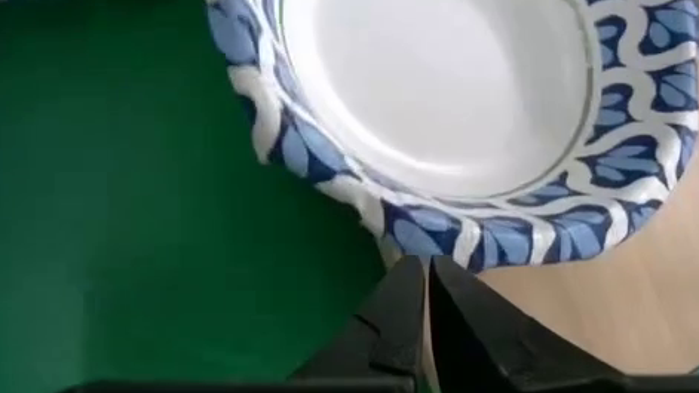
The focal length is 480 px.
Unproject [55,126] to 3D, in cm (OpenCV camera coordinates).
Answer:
(-10.7, -2.5, 18.7)

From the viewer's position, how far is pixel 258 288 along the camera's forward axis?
195 millimetres

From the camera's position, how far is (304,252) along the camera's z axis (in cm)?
20.2

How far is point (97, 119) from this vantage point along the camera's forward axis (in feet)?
0.627

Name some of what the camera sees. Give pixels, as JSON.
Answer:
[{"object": "blue-rimmed bowl", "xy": [437, 68]}]

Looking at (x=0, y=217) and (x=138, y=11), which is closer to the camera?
(x=0, y=217)

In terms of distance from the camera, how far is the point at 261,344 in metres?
0.191

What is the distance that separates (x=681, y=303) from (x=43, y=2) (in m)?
0.285

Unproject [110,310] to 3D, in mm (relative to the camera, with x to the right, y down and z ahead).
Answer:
(-85, 41, 180)

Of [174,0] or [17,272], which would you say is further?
[174,0]

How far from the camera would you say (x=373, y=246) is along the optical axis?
210 millimetres

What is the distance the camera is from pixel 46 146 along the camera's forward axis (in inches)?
7.28

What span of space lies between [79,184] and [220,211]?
0.164 ft

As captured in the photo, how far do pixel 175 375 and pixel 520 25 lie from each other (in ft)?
0.603

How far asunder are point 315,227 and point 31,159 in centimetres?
10.5

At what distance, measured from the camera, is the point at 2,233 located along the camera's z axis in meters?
0.176

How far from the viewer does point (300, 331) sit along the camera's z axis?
0.644ft
